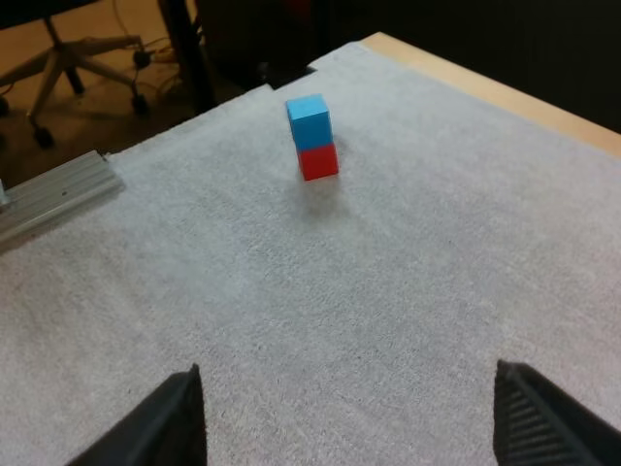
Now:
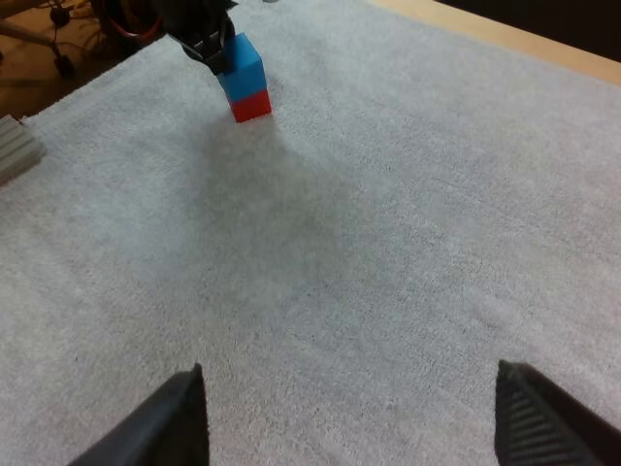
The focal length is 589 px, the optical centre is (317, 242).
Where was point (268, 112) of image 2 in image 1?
[335, 173]
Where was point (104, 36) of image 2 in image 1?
[180, 81]
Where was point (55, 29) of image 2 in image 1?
[136, 70]
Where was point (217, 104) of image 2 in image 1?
[289, 162]
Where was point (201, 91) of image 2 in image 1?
[274, 148]
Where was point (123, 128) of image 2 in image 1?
[198, 175]
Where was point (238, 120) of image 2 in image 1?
[306, 178]
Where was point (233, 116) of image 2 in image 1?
[301, 175]
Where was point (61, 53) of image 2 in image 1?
[138, 93]
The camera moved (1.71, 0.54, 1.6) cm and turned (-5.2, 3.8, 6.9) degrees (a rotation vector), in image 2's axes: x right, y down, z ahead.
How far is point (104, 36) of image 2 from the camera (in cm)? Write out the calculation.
Match in image 1: (180, 81)
Lens distortion: small
Corrected for the turn = (180, 81) rotated by (5.2, -3.8, -6.9) degrees = (111, 39)
Disparity in x = 111 - 104 = 7 px, too small to triangulate
Estimated depth ≈ 216.6 cm
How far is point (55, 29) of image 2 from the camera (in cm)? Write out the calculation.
Match in image 1: (136, 70)
Lens distortion: small
Corrected for the turn = (136, 70) rotated by (5.2, -3.8, -6.9) degrees = (62, 32)
Disparity in x = 62 - 55 = 7 px, too small to triangulate
Estimated depth ≈ 223.4 cm
